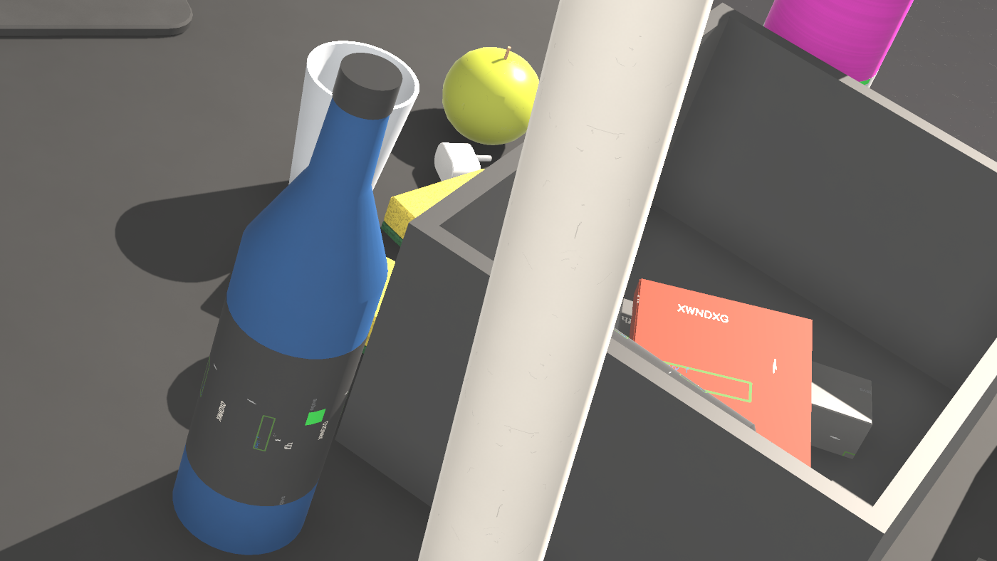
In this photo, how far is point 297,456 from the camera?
998 mm

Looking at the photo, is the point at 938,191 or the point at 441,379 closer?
the point at 441,379

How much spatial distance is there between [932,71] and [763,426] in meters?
2.217

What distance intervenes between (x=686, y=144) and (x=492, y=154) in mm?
145

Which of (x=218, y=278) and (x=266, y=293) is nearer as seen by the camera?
(x=266, y=293)

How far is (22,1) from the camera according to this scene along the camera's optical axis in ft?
4.461

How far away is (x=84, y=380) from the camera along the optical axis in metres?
1.104

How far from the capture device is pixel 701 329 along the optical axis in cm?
121.3

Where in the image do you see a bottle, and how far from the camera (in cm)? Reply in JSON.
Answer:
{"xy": [291, 332], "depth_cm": 93.7}

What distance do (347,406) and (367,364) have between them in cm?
3.8

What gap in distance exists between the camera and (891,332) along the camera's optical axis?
135.2cm

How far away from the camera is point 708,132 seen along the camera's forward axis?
136.3cm

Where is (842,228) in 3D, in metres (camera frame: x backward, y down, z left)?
(-1.337, -0.037, -0.244)

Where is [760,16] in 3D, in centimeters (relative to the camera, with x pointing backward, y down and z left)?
(-322.4, -45.2, -44.7)

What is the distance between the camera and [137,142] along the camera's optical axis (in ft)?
4.237

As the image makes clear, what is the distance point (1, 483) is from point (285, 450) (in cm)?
16.5

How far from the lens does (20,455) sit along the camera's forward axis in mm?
1046
